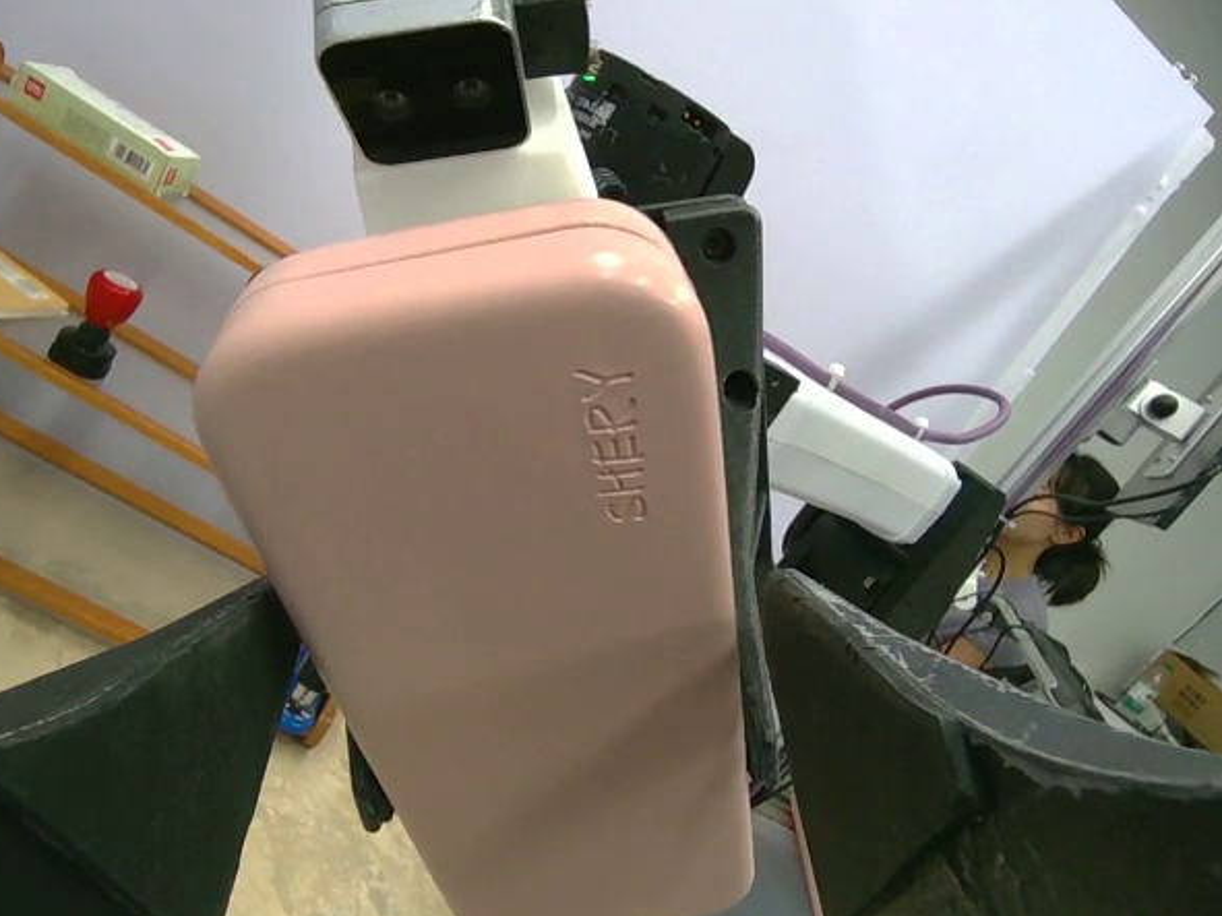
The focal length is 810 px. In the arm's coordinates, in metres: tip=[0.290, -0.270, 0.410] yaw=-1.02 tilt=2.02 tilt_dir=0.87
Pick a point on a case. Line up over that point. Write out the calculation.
Case: at (482, 569)
Spot straight below the gripper: (389, 790)
Error right in the picture ≈ -0.014 m (measured in the arm's xy plane; from this camera angle, the point appears right of the landing spot)
Error up in the picture ≈ -0.029 m (measured in the arm's xy plane; from this camera angle, the point appears above the landing spot)
Picture right, in the arm's axes = (cos(yaw), sin(yaw)) = (cos(-1.02), sin(-1.02)) = (0.523, -0.852)
Picture up, in the arm's axes = (-sin(yaw), cos(yaw)) = (0.852, 0.523)
Move = error right × picture right + error up × picture up = -0.014 × (0.523, -0.852) + (-0.029) × (0.852, 0.523) = (-0.032, -0.003) m
Goal = tip + move = (0.290, -0.270) + (-0.032, -0.003) = (0.258, -0.273) m
Distance to move = √((-0.032)² + (-0.003)²) = 0.032 m
Lined up to begin with (within 0.02 m)? 0.032 ≥ 0.02, so no
